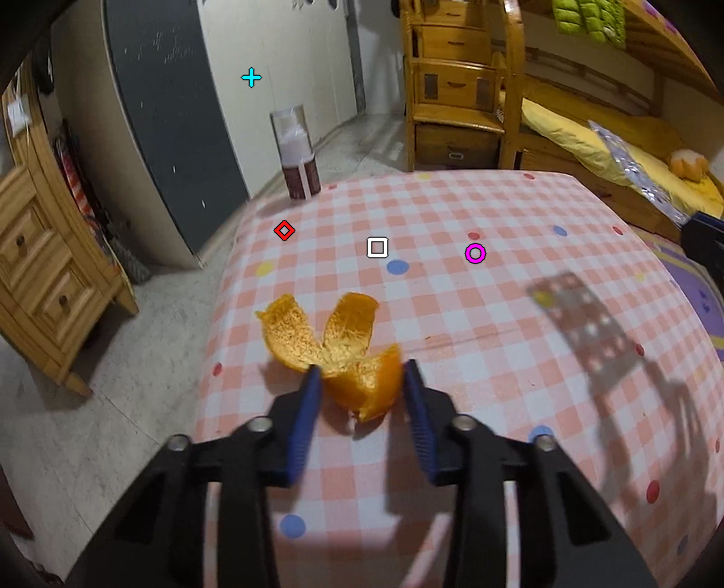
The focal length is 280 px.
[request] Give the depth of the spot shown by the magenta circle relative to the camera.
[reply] 18.6 centimeters
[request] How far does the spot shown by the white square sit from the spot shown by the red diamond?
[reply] 8.7 centimeters
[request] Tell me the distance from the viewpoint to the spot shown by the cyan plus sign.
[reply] 80.1 centimeters
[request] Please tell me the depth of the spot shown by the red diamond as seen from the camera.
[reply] 22.9 centimeters
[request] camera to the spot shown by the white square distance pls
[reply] 20.0 centimeters
